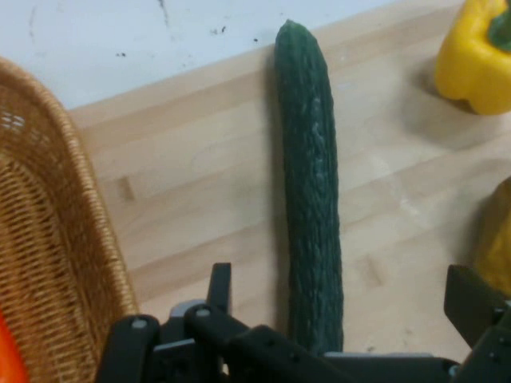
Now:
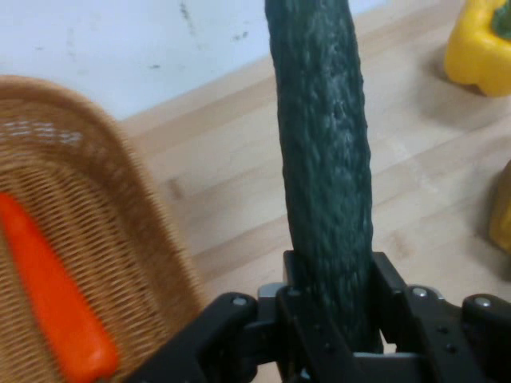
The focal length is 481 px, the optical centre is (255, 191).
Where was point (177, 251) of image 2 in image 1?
[110, 261]
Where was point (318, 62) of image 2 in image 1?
moved
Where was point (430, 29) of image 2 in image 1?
[420, 39]
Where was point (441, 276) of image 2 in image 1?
[416, 309]
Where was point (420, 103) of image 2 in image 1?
[404, 116]
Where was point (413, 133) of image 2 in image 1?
[395, 148]
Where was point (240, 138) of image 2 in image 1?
[205, 139]
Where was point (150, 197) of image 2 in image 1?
[86, 193]
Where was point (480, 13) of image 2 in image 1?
[476, 20]
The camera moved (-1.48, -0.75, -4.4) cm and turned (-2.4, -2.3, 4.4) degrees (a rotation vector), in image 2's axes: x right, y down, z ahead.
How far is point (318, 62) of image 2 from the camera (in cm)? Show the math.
Match in image 1: it moved, so can't triangulate
Depth ≈ 15.2 cm
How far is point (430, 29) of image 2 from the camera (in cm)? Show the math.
Match in image 1: (420, 39)
Lens distortion: small
Corrected for the turn = (420, 39) rotated by (2.4, 2.3, -4.4) degrees = (431, 1)
Disparity in y = 1 - 29 = -28 px
Pixels from centre = 1 - 191 = -190 px
Depth = (focal length × move down - pixels from centre × move ahead) / disparity = (481 × (-0.75) - (-190) × (-4.4)) / (-28) = (-360.75 - 836) / (-28) = -1196.75 / (-28) = 42.7 cm
